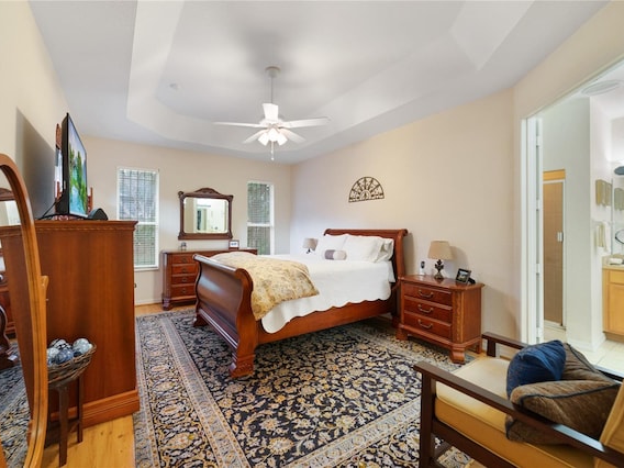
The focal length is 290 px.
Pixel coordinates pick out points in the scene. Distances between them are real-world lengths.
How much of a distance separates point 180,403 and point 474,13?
3.67 meters

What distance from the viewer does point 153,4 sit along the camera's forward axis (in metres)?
1.95

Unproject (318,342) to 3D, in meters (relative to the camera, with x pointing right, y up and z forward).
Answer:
(0.06, -1.20, 3.18)

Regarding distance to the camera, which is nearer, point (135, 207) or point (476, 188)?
point (476, 188)

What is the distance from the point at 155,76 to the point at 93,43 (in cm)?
98

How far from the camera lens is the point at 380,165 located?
167 inches

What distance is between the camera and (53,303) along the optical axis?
162 cm

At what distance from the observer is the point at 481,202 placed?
3.15 metres

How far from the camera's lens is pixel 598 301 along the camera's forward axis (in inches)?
129

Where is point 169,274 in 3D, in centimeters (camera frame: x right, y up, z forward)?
(-227, -63, 442)

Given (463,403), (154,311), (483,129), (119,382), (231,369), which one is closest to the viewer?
(463,403)

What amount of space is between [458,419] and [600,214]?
10.9 feet

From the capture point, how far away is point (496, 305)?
3.03m

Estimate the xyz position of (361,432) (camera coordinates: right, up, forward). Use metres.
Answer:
(0.30, -1.23, 1.79)

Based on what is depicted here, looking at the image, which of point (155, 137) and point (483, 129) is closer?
point (483, 129)

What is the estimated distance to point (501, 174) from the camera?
9.81 feet

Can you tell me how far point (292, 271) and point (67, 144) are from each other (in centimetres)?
199

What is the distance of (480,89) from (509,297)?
210 centimetres

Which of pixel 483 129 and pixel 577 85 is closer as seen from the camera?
pixel 577 85

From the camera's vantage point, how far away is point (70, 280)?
1.67m

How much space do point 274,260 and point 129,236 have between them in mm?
1589

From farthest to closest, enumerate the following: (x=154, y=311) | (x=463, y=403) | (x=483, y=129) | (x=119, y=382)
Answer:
(x=154, y=311) > (x=483, y=129) > (x=119, y=382) > (x=463, y=403)

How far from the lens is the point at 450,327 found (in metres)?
2.88
